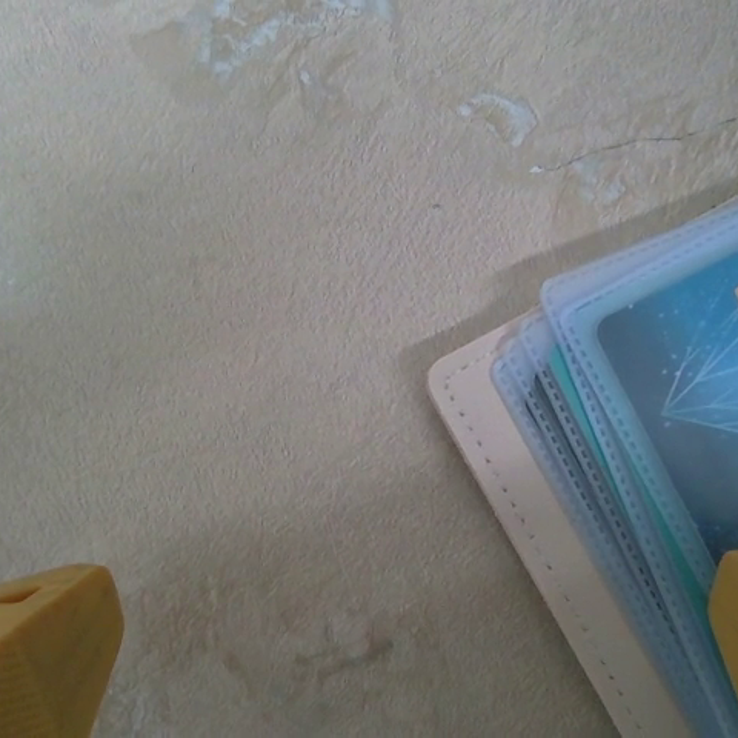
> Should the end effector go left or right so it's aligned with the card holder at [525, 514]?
right
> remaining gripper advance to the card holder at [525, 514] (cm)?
approximately 1.7 centimeters
